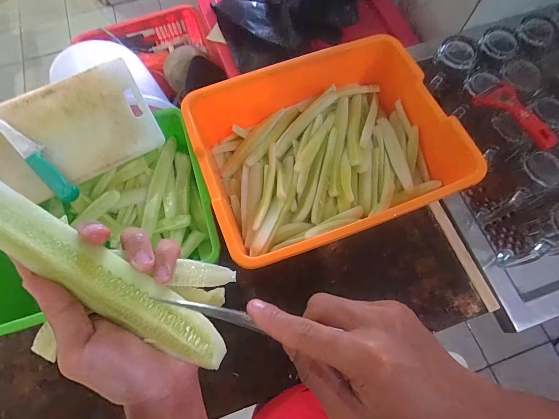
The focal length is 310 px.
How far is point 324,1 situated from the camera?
0.79m

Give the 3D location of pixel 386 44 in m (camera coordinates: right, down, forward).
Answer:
(0.200, -0.308, 0.575)

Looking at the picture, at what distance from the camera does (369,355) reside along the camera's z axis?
16.7 centimetres

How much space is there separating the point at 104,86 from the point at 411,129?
60.0cm

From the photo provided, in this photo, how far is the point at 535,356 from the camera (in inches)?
50.51

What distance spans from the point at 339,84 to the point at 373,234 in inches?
12.94

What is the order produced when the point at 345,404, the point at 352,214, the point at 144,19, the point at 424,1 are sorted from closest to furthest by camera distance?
the point at 345,404 < the point at 352,214 < the point at 424,1 < the point at 144,19

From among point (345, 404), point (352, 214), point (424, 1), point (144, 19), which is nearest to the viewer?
point (345, 404)

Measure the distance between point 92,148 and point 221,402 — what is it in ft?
1.64

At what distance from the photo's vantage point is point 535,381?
1.28m

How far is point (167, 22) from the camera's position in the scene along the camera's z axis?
3.415ft

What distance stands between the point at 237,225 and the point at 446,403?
0.45 m

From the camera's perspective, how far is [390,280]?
0.59 meters

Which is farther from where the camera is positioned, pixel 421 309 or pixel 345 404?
pixel 421 309

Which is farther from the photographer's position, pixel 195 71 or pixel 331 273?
pixel 195 71

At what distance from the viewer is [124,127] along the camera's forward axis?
0.54 meters

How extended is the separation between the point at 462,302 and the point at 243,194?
0.46m

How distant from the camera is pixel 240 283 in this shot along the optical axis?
0.58 metres

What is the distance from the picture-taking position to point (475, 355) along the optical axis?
129.3 cm

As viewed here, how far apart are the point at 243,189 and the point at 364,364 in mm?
462

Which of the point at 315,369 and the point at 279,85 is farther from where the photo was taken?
the point at 279,85

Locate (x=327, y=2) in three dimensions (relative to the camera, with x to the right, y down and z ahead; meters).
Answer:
(0.122, -0.533, 0.790)

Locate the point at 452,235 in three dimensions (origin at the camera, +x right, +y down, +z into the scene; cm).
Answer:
(34.5, 5.1, 61.2)
